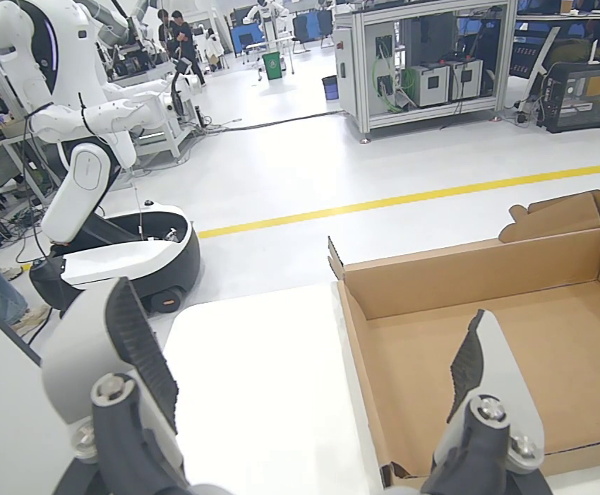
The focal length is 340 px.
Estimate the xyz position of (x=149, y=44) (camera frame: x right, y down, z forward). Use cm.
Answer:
(-157.2, -210.7, 373.5)

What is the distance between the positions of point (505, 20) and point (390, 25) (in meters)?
0.869

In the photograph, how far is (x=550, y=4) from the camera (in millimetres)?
2472

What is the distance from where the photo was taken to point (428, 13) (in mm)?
2618

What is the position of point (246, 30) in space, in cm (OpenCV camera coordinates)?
(-94.9, -378.9, 636.4)

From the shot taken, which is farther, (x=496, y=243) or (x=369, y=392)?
(x=496, y=243)

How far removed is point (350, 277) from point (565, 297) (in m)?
0.254

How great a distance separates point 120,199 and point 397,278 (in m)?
3.064

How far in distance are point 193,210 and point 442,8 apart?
7.689ft

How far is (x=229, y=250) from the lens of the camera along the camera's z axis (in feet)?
6.519

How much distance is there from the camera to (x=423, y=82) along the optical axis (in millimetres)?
2851

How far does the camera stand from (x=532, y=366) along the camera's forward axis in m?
0.312

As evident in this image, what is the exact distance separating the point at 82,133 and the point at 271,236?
1.090 metres

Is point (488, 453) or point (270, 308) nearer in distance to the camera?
point (488, 453)

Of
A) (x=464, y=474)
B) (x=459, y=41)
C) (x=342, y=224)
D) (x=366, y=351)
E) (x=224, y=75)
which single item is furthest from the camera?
(x=224, y=75)

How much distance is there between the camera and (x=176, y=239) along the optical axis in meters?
1.650

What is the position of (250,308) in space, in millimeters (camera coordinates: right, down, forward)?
(-68, 85, 467)

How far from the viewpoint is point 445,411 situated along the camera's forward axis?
29.1cm

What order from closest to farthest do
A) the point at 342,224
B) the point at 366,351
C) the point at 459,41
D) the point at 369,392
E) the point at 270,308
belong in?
the point at 369,392, the point at 366,351, the point at 270,308, the point at 342,224, the point at 459,41

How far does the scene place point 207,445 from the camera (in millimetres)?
310

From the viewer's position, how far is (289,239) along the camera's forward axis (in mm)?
1965

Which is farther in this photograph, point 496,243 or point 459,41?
point 459,41

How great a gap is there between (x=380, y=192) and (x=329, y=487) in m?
2.101
